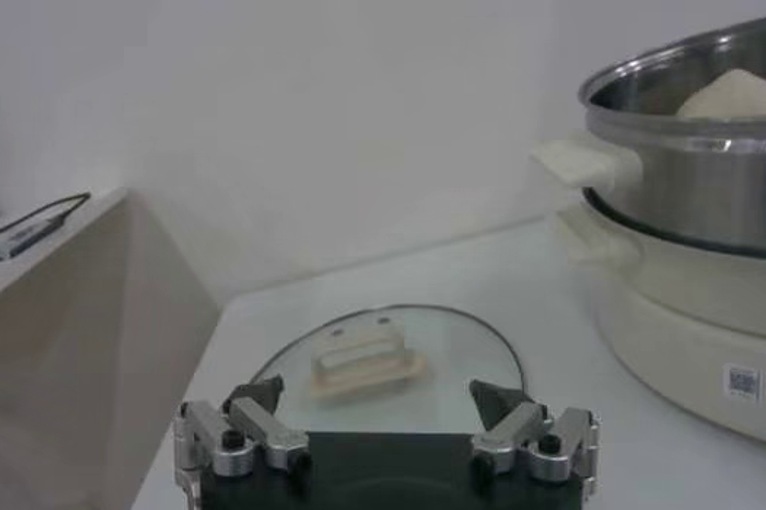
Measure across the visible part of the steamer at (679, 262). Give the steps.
True span ≈ 29.6 cm
Endpoints: (679, 41), (679, 405)
Span in the image = 405 − 41 = 364 px
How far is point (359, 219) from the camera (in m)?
0.67
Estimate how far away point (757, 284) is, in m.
0.26
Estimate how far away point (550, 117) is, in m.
0.60
